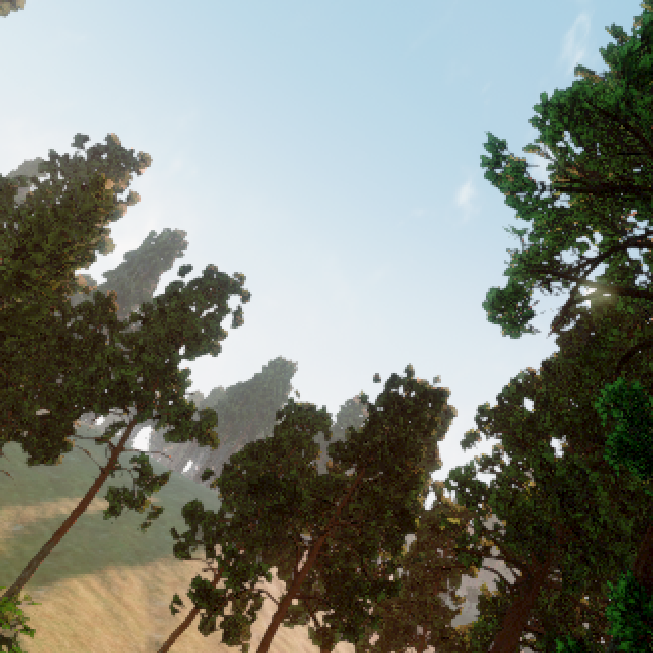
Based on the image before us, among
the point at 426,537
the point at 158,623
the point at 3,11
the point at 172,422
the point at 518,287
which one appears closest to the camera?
the point at 518,287

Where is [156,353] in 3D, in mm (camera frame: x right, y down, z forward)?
(-11669, 1875, 48200)

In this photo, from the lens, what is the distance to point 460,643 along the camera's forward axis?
1631 inches

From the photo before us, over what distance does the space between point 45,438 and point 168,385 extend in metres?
8.89

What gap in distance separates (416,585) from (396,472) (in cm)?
1931

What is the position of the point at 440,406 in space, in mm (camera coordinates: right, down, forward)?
(6476, 4374, 35139)

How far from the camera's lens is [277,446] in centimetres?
4556

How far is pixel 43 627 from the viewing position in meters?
53.4

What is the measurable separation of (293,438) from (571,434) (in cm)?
1961

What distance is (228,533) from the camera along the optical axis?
40.5 metres

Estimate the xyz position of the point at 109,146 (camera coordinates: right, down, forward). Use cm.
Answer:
(-2153, -1857, 6926)

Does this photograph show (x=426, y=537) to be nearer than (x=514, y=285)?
No

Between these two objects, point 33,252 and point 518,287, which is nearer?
point 518,287

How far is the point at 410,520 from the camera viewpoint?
106 ft

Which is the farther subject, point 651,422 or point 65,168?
point 65,168

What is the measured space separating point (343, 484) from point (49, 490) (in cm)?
6037

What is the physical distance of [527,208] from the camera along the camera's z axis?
23917 mm

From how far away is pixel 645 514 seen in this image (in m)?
30.2

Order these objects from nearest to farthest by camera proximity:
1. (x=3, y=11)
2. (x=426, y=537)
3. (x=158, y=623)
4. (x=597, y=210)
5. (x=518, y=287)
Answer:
(x=597, y=210)
(x=518, y=287)
(x=426, y=537)
(x=158, y=623)
(x=3, y=11)

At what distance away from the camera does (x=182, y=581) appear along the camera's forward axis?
7535cm

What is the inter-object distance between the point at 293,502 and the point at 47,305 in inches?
1115

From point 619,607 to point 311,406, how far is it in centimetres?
3487

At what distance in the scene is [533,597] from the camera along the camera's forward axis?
103 feet
